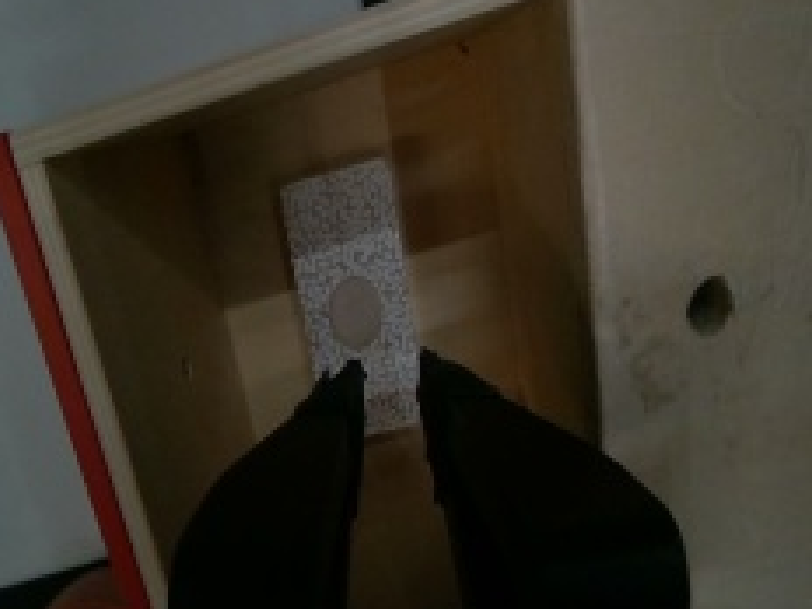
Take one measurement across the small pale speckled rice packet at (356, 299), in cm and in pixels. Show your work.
Actual span ~ 3.7 cm
Edges: (302, 309), (412, 289)
Span in pixels = sqrt((412 - 302)**2 + (309 - 289)**2) = 112 px
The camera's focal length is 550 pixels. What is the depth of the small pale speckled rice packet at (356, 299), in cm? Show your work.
Depth = focal length * actual span / span in pixels = 550 * 3.7 / 112 = 18.2 cm
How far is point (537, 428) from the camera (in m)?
0.099
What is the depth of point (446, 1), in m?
0.096
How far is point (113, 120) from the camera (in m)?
0.099
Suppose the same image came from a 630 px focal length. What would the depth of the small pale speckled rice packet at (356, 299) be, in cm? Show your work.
Depth = focal length * actual span / span in pixels = 630 * 3.7 / 112 = 20.8 cm
